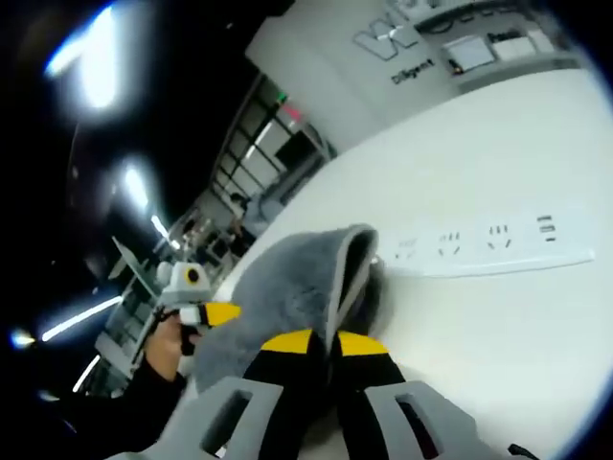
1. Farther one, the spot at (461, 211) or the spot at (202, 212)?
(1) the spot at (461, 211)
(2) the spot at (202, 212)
2
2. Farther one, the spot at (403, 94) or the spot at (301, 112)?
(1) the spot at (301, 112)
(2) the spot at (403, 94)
1
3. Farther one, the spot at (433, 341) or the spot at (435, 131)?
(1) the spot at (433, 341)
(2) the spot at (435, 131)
2
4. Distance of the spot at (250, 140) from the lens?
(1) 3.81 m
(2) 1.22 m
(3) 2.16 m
1
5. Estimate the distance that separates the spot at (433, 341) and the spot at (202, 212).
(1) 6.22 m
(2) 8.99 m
1
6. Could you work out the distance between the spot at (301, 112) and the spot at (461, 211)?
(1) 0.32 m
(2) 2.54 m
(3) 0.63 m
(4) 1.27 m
2
